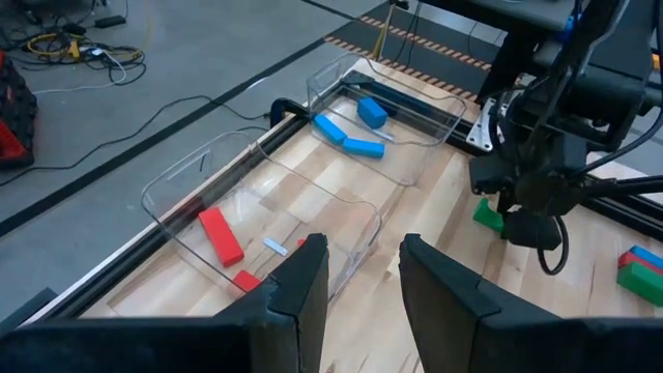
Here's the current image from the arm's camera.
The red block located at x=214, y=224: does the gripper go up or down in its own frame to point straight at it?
down
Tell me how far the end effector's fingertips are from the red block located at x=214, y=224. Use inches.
15.8 in
